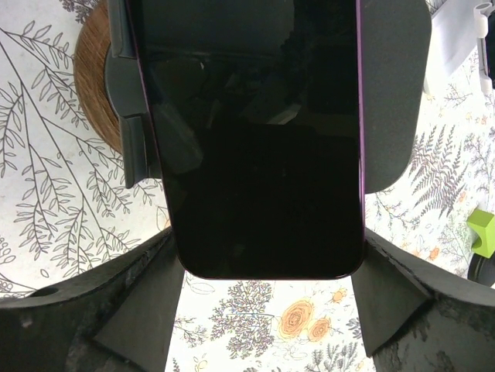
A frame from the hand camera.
### If I tell someone standing where the camera is to look left of the phone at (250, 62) to find the green block at (480, 221), is that correct advice?
no

### From the camera's view, which way should the phone not be slid if it is meant to get closer to the green block at (480, 221) sideways: left or right?
left

